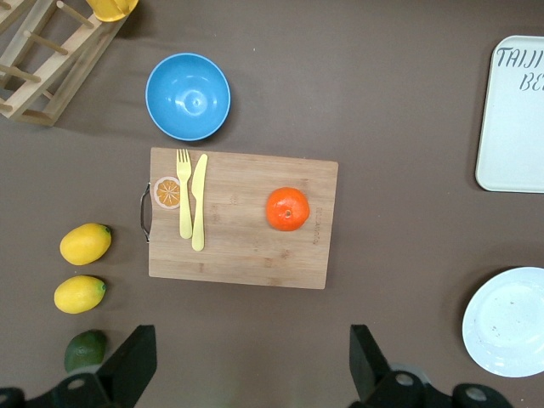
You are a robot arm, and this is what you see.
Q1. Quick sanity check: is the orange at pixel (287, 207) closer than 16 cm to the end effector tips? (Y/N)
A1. N.

